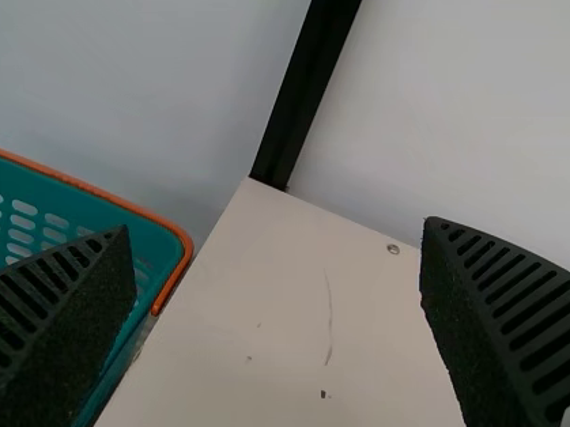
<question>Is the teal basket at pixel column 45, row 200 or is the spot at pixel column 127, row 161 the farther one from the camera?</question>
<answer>spot at pixel column 127, row 161</answer>
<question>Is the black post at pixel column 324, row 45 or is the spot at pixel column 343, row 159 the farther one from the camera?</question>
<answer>spot at pixel column 343, row 159</answer>
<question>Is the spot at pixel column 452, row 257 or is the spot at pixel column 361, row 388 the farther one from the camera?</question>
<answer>spot at pixel column 361, row 388</answer>
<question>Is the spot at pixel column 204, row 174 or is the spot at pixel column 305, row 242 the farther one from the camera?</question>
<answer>spot at pixel column 204, row 174</answer>
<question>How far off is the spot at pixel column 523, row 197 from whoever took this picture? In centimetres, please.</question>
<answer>54.8</answer>
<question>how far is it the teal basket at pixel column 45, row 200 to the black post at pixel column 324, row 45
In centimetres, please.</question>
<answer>29.8</answer>
